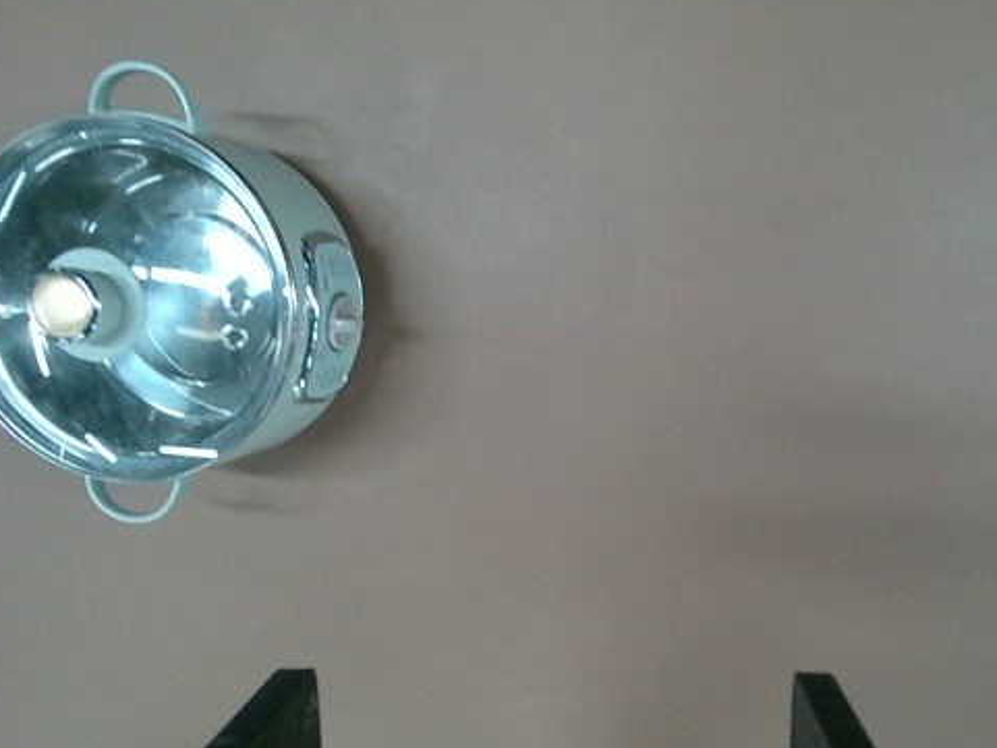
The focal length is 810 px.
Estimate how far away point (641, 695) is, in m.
0.69
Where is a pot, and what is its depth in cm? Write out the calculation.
Position in the image: (191, 289)
Opposite edges: (10, 433), (282, 162)
Span in the image = √((282 − 10)² + (433 − 162)²) = 384 px
Actual span ≈ 26.4 cm
Depth = focal length × actual span ÷ span in the image = 810 × 26.4 ÷ 384 = 55.7 cm
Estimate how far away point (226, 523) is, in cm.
68.9
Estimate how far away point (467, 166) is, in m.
0.63
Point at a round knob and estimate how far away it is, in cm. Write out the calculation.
Position in the image: (63, 301)
Opposite edges: (38, 280), (88, 330)
Span in the image = √((88 − 38)² + (330 − 280)²) = 71 px
Actual span ≈ 4.0 cm
Depth = focal length × actual span ÷ span in the image = 810 × 4.0 ÷ 71 = 45.6 cm
